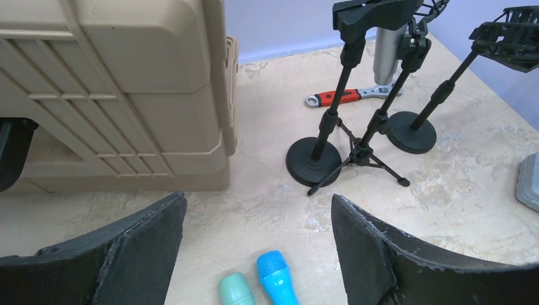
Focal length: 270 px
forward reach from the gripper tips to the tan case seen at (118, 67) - 2.2 inches
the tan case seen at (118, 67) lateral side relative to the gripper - Left
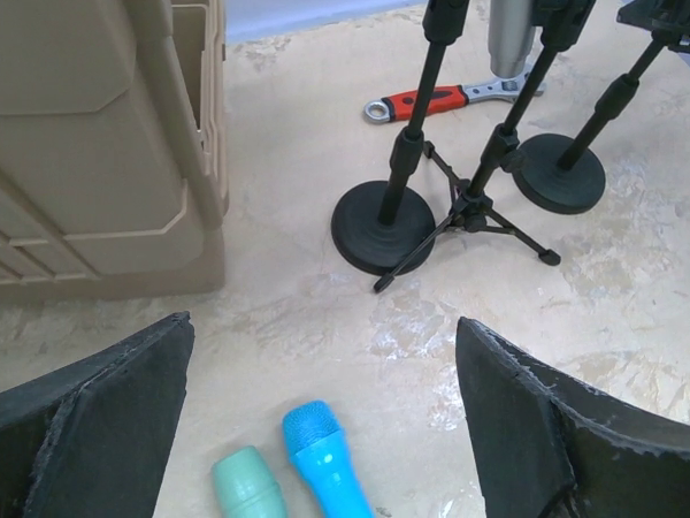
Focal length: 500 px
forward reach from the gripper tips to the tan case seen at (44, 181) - 2.2 inches
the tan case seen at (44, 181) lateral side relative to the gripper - Left
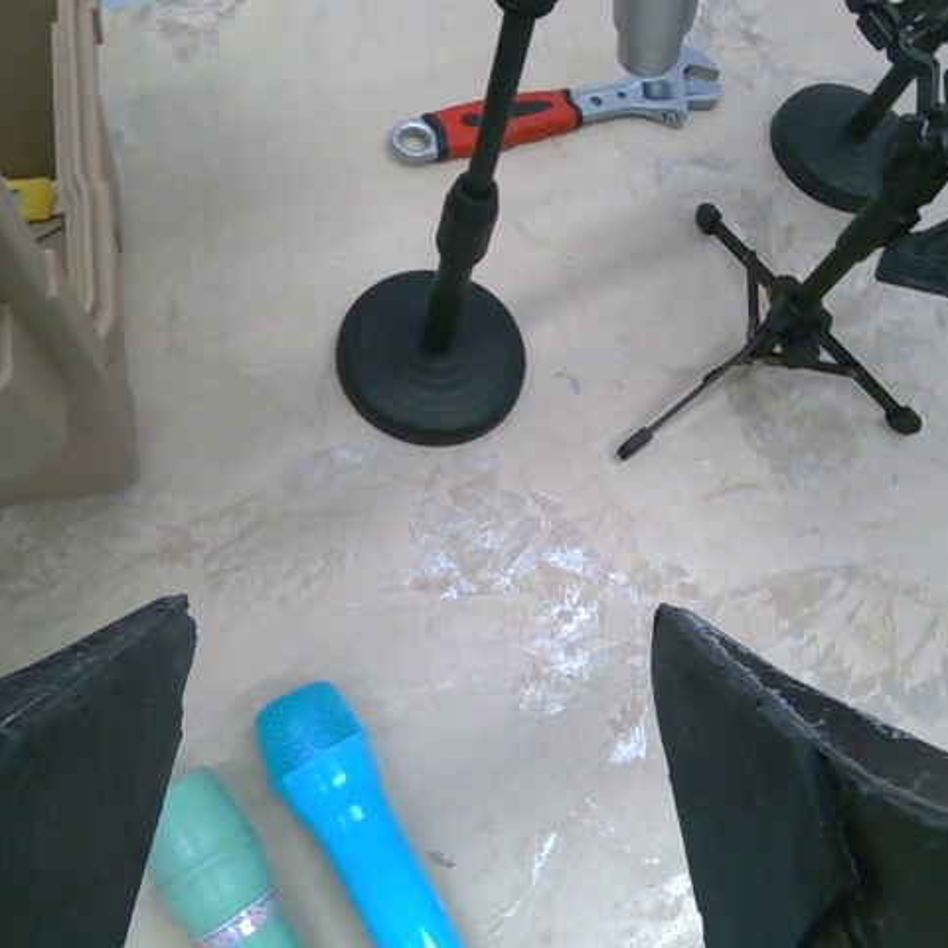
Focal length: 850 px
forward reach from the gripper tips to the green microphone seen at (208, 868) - 1.2 inches
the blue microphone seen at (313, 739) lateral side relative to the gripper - Left
